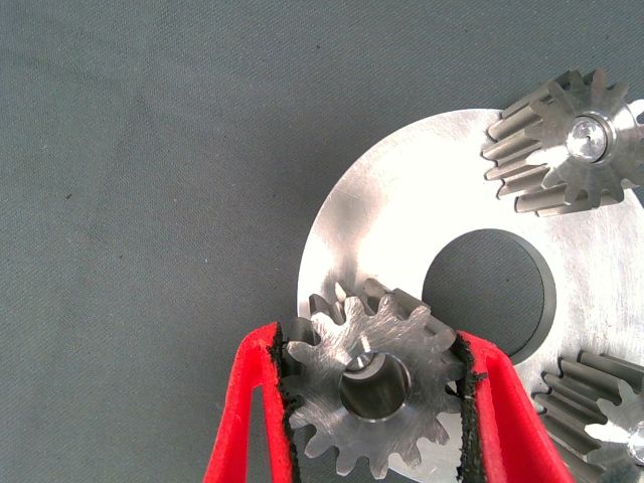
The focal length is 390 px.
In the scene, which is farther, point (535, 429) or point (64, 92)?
point (64, 92)

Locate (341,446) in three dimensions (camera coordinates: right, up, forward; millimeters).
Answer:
(3, -44, 86)

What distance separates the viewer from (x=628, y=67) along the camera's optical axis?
0.153m

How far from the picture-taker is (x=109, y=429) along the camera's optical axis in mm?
132

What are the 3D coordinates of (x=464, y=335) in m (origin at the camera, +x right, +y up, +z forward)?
(0.032, -0.021, 0.091)

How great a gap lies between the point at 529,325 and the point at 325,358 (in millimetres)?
97

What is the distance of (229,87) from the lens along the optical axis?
0.452ft

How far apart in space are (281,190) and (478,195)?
70 millimetres

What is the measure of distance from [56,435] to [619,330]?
0.202m

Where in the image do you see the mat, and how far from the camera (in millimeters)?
(151, 151), 135 millimeters

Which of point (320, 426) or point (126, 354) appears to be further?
point (126, 354)

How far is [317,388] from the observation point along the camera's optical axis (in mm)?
85

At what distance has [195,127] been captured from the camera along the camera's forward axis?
0.447ft

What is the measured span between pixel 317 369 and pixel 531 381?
0.316 feet

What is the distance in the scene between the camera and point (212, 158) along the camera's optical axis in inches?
5.39

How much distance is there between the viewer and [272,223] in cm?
13.9

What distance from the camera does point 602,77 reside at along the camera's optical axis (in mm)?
114

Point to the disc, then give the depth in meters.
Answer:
(382, 211), 0.135 meters

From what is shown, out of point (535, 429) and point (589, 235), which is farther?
point (589, 235)
